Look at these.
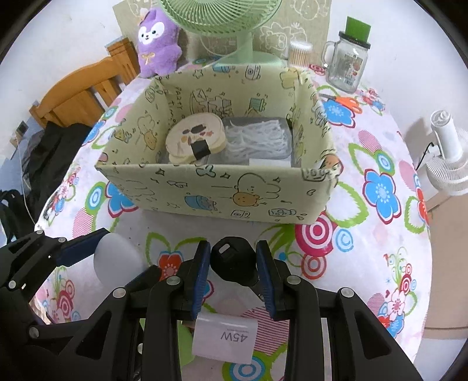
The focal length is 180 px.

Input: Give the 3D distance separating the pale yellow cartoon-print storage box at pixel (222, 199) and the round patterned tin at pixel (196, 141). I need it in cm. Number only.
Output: 9.2
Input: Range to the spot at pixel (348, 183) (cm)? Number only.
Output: 20.3
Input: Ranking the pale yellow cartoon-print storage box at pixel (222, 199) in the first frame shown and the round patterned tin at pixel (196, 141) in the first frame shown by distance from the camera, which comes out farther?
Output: round patterned tin
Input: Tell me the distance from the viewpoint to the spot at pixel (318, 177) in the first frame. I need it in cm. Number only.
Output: 10.1
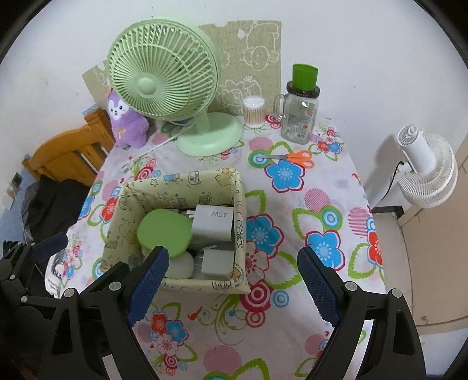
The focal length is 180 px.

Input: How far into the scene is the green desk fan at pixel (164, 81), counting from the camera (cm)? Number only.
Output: 21.2
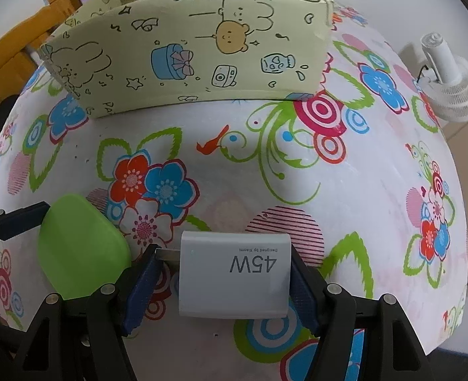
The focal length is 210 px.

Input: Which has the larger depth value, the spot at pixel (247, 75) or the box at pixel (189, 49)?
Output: spot at pixel (247, 75)
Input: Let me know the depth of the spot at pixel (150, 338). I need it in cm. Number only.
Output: 10.3
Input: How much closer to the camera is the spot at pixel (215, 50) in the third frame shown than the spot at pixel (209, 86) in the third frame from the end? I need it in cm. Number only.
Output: 8.4
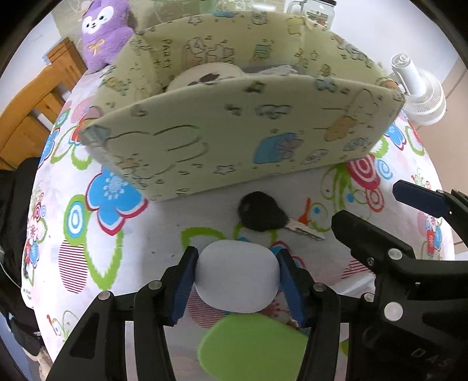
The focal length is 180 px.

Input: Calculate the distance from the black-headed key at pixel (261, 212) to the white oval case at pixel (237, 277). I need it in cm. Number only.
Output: 5.7
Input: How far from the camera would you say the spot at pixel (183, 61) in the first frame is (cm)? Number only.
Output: 40.4
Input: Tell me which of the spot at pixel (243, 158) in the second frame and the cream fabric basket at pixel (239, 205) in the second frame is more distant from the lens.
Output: spot at pixel (243, 158) in the second frame
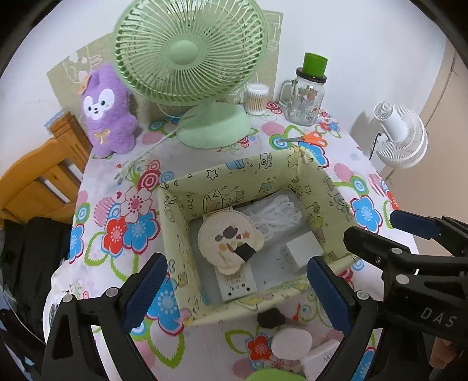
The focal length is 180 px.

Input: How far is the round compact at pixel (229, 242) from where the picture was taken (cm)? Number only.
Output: 21.5
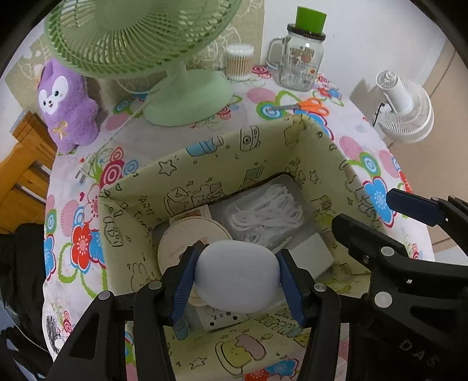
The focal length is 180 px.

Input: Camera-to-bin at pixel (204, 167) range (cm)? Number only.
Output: 13.7
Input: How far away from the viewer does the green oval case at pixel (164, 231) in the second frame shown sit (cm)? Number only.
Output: 25.5
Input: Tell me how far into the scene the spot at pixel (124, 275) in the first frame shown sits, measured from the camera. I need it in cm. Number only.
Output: 10.8
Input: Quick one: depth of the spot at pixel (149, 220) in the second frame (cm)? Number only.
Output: 26.7
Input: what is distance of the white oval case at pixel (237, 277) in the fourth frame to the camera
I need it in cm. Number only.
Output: 10.0
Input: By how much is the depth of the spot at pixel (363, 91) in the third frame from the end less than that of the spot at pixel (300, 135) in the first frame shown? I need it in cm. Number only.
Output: 11.4
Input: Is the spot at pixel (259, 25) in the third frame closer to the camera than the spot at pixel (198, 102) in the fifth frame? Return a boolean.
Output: true
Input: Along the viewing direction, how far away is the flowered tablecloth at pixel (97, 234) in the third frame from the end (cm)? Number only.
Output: 13.3
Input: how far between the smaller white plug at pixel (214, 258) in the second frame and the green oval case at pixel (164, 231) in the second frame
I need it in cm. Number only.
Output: 8.6
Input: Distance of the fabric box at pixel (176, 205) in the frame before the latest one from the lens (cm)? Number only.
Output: 20.7
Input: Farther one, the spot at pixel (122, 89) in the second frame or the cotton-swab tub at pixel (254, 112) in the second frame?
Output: cotton-swab tub at pixel (254, 112) in the second frame
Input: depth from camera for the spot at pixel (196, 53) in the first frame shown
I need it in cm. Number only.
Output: 39.3
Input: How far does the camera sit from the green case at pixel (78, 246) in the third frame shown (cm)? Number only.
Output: 10.5
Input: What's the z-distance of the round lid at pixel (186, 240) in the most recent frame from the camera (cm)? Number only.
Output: 15.6
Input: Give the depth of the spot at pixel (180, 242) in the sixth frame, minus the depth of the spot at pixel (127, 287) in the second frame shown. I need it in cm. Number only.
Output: 8.6
